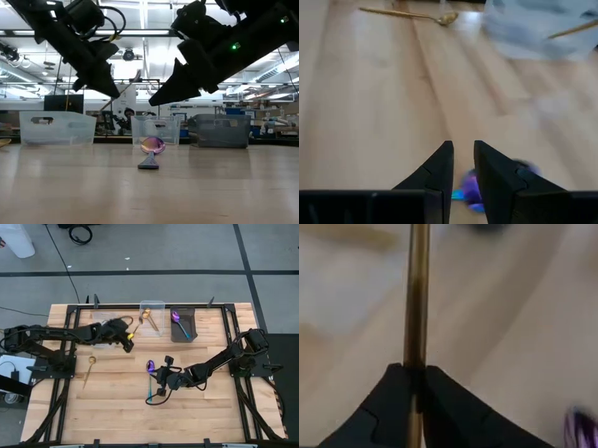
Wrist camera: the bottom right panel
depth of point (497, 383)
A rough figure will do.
10 in
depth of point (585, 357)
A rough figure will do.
12 in
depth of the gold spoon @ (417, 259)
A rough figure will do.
4 in
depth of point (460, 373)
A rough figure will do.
10 in
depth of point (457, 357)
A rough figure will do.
10 in
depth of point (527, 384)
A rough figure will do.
11 in
